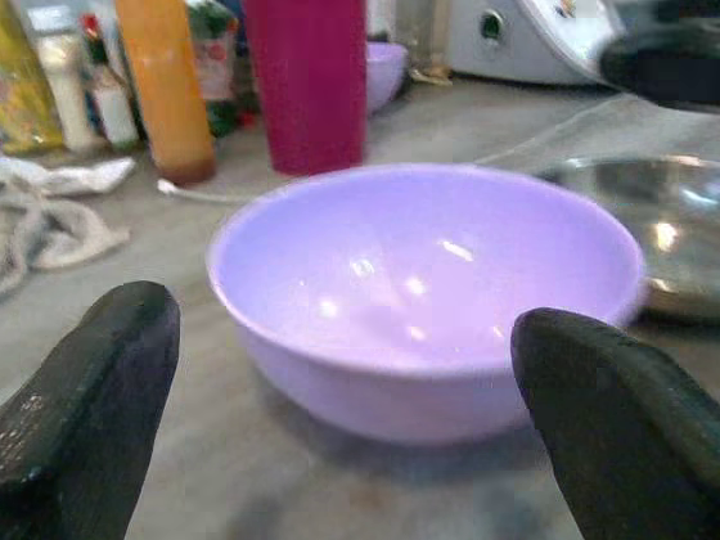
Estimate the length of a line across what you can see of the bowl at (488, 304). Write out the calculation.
Physical size ~ 12.0 cm
Edge pixels: (221, 304), (638, 304)
Apparent size = 638 - 221 = 417 px
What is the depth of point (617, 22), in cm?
52.7
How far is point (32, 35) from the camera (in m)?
0.490
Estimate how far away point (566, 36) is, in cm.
51.5
